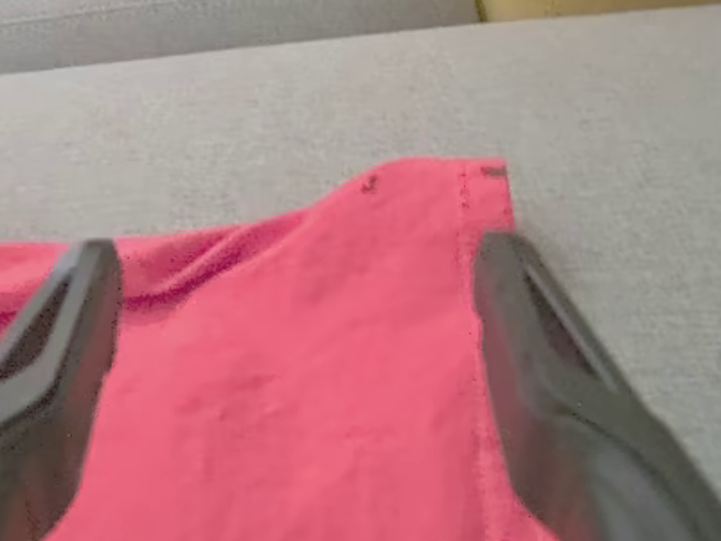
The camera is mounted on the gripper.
From the lens, the spot at [293, 92] is about thirty-nine centimetres away.
The distance from the spot at [20, 232] to the spot at [297, 243] is eleven centimetres.
The spot at [20, 232] has a depth from the camera of thirty-one centimetres.
Looking at the spot at [267, 487] and the spot at [520, 133], what sits nearer the lens is the spot at [267, 487].
In camera coordinates, the spot at [400, 121] has a depth of thirty-six centimetres.
The distance between the lens and the spot at [297, 243] is twenty-seven centimetres.
